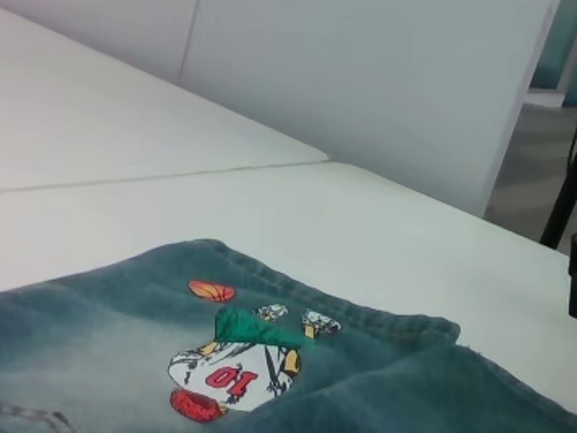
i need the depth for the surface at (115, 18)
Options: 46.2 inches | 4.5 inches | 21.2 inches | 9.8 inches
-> 46.2 inches
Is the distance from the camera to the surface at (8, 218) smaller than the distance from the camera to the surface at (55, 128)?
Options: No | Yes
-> Yes
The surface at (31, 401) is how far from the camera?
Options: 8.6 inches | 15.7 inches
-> 15.7 inches
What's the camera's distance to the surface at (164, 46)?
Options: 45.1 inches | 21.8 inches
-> 45.1 inches
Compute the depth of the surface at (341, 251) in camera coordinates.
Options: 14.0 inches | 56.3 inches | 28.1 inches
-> 28.1 inches
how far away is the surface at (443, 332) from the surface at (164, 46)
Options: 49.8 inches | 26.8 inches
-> 26.8 inches
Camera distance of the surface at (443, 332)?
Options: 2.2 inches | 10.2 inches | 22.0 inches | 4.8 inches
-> 22.0 inches
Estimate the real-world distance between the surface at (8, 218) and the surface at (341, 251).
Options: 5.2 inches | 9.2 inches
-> 9.2 inches
